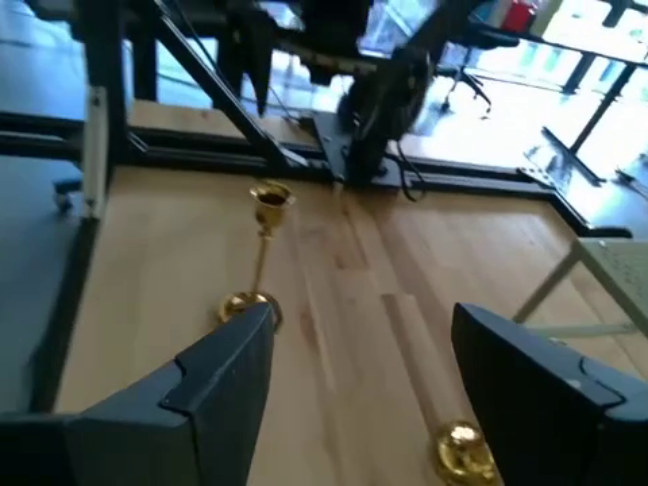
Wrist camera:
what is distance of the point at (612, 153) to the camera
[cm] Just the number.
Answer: 339.1
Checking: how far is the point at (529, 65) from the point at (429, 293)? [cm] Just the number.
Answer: 403.3
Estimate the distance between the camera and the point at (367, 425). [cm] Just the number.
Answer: 39.5
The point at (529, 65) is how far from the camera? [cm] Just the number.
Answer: 381.5
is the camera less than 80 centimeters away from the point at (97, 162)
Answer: yes
